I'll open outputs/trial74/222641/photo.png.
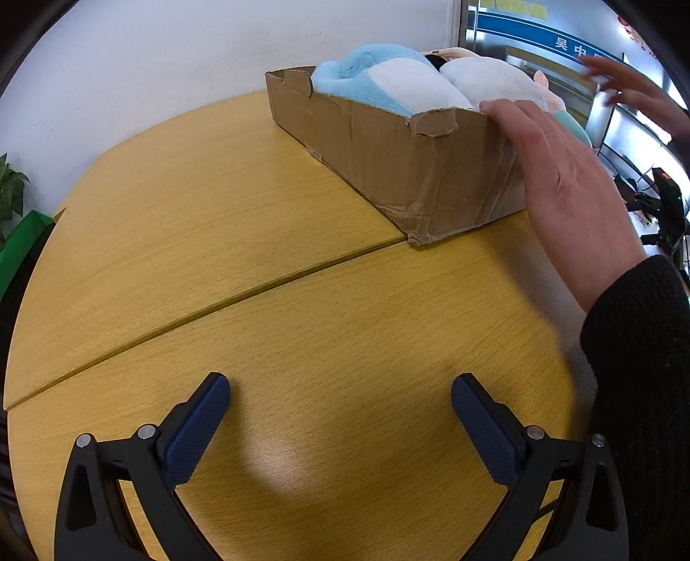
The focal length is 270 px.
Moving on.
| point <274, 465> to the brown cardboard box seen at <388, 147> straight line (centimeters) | 17.5 |
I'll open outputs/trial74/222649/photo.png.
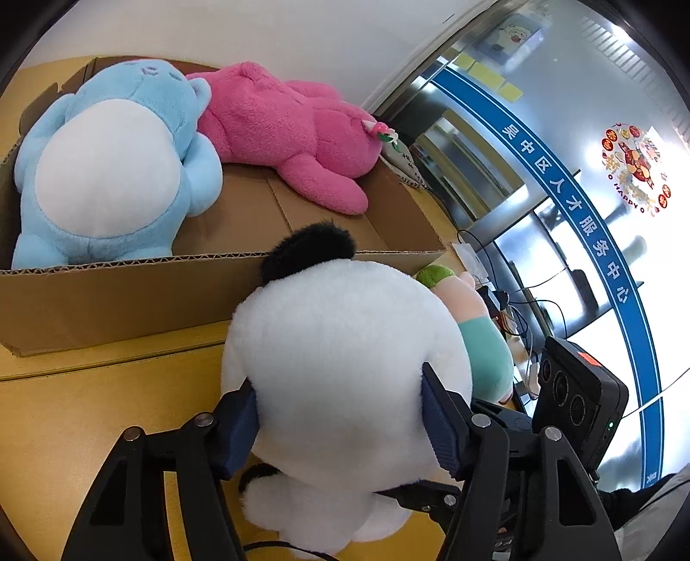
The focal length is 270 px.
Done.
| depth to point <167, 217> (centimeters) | 12.7 |
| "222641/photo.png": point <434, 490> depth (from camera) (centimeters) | 8.6 |
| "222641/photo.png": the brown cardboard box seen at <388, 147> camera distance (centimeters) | 13.6 |
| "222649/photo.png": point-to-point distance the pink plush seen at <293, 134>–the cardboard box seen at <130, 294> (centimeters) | 25.0 |
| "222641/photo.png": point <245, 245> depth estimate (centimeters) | 17.2 |
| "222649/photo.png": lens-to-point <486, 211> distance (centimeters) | 74.9 |
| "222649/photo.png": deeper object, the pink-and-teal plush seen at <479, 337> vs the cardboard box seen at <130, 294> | pink-and-teal plush |
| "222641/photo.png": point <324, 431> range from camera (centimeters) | 10.4 |
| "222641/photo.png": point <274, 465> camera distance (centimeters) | 9.4 |
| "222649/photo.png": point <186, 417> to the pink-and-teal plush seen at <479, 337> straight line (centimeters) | 27.6 |
